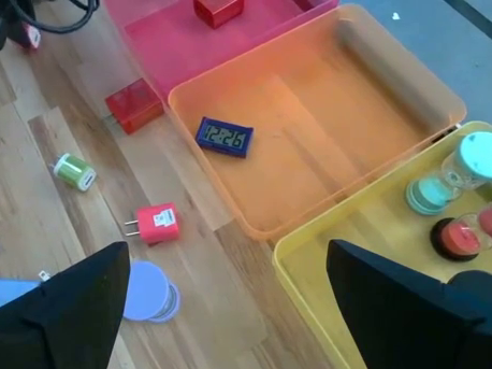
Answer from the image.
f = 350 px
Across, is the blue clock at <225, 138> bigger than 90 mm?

nope

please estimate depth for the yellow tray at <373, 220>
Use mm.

373

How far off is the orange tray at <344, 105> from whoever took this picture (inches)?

16.8

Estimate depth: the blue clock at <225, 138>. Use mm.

405

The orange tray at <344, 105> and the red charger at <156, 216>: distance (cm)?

26.8

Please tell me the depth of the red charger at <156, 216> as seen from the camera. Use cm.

35.3

